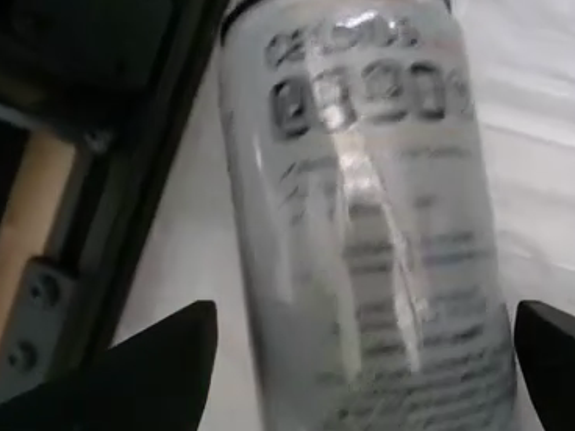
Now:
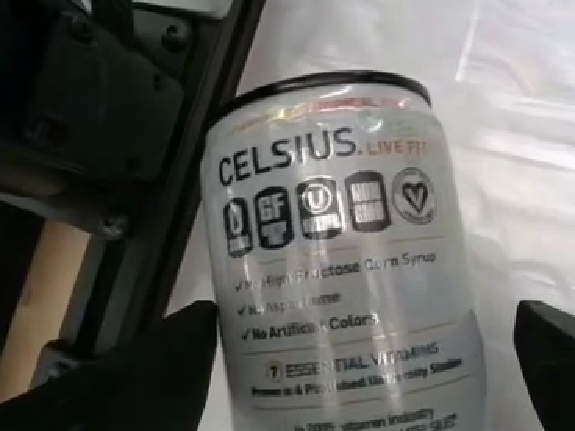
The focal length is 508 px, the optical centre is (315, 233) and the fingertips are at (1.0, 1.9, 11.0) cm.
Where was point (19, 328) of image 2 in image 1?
[1, 249]
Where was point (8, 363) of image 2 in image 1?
out of view
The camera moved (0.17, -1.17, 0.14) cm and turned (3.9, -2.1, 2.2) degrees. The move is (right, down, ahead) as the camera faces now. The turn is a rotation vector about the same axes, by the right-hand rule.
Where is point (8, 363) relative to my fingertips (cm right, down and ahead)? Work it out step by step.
Match in image 1: out of view, so can't triangulate
Estimated depth ~ 16.7 cm
Right of the camera = (x - centre x) * depth / focal length = (8 - 315) * 16.7 / 508 = -10.1 cm
Down from the camera = (y - centre y) * depth / focal length = (363 - 233) * 16.7 / 508 = 4.3 cm
Offset = (right, down, depth) - fingertips = (-10.1, 4.3, 16.7) - (1.0, 1.9, 11.0) = (-11.1, 2.4, 5.7) cm
Between the fingers? no
